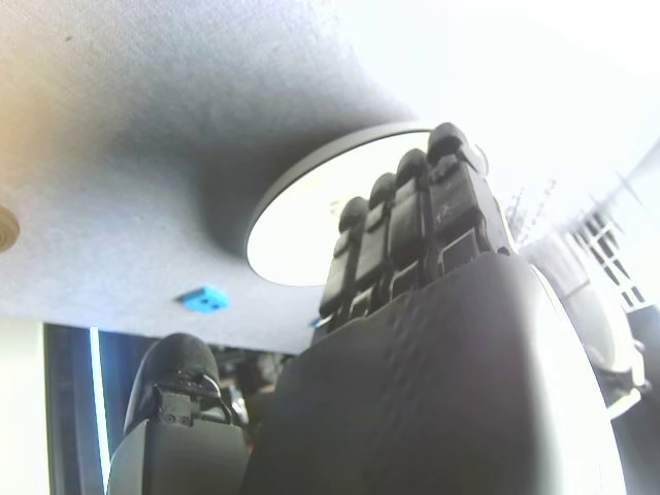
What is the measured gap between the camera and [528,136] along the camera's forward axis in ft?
0.92

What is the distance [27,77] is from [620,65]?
1.138ft

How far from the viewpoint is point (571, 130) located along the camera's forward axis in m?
0.30

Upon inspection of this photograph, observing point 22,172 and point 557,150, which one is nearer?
point 22,172

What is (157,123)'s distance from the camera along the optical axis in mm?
153

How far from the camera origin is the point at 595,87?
0.837ft

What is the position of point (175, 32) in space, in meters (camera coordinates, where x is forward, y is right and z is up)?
(0.124, -0.066, 0.086)

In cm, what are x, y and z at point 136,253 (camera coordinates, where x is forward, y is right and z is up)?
(23.0, -14.7, 0.7)

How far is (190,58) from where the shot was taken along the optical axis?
0.13 m

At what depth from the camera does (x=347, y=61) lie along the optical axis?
0.527 ft

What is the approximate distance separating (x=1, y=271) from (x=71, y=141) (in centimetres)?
11.6

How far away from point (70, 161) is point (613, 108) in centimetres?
39.3

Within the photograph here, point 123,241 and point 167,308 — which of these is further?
point 167,308

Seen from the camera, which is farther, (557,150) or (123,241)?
(557,150)

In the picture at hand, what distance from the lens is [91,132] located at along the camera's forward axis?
0.14 m

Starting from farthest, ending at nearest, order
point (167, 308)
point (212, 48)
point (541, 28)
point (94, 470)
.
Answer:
point (94, 470) → point (167, 308) → point (541, 28) → point (212, 48)

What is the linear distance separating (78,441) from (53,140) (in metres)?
0.47

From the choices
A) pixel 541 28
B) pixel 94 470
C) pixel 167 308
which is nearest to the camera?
pixel 541 28

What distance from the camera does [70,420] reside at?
0.44m

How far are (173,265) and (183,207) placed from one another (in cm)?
7.2

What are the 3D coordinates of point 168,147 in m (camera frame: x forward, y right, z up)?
(0.167, -0.091, 0.057)

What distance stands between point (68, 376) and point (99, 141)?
1.563ft

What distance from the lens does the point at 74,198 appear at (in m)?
0.17
